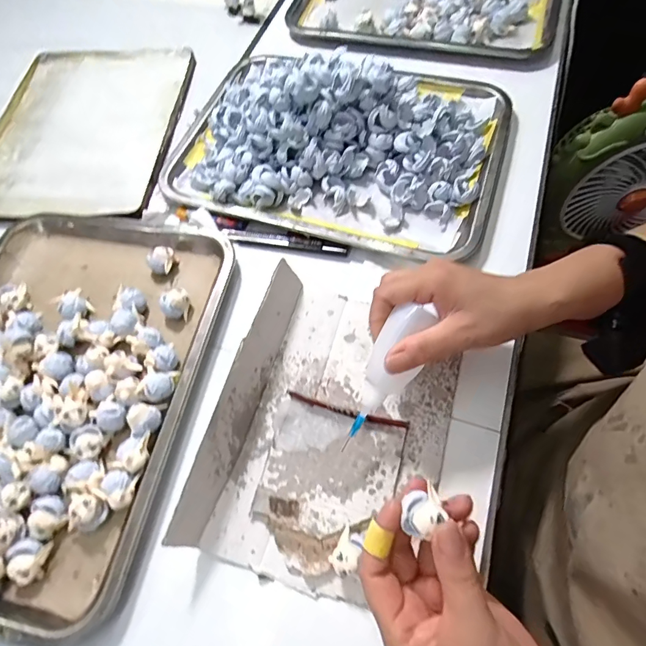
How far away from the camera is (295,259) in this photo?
1.346ft

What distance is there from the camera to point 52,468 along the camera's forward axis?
318 millimetres

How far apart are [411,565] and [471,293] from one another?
17.3cm

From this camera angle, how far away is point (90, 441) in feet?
1.059

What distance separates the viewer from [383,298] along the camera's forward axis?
30.2 centimetres

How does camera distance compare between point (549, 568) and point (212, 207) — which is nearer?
point (549, 568)

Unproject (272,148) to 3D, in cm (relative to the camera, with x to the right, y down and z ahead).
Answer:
(-5.1, -17.9, 42.6)

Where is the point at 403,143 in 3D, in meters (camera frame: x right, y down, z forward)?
(0.082, -0.184, 0.427)

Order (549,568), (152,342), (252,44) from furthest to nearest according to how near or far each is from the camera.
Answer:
(252,44) → (152,342) → (549,568)

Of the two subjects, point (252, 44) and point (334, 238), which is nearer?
point (334, 238)

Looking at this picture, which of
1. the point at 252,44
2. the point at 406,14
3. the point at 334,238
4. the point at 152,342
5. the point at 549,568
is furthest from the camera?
the point at 252,44

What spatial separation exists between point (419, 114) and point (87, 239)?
0.369 metres

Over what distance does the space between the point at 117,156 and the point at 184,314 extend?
0.792 feet

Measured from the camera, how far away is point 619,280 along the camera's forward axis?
0.291m

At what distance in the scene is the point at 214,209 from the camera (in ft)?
1.412

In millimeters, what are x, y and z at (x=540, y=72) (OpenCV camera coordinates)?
(246, -283, 470)

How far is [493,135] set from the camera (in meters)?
0.425

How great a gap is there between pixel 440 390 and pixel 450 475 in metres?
0.066

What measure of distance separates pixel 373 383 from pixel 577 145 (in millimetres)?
424

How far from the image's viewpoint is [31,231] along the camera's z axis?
17.18 inches

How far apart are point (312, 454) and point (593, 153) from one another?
487mm

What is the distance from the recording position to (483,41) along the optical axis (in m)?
0.484

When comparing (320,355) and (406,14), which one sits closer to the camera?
(320,355)
